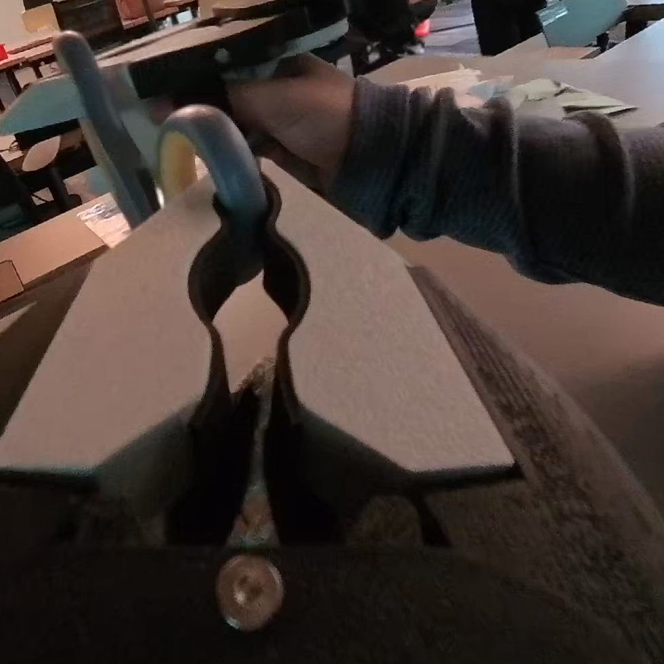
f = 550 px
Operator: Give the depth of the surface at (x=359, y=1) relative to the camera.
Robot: 22.1 centimetres
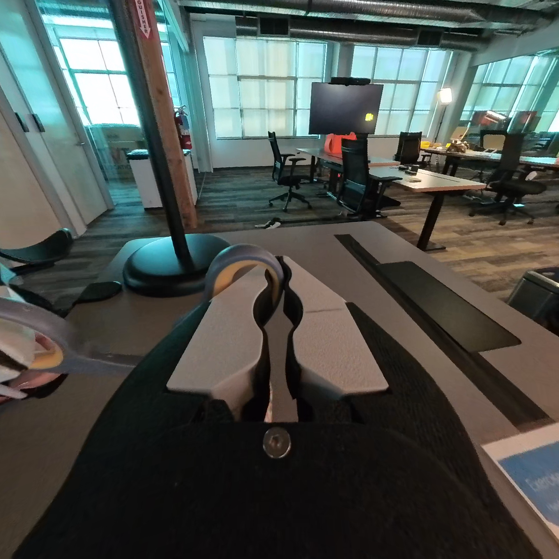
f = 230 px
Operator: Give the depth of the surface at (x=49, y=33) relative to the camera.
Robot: 269.5 centimetres
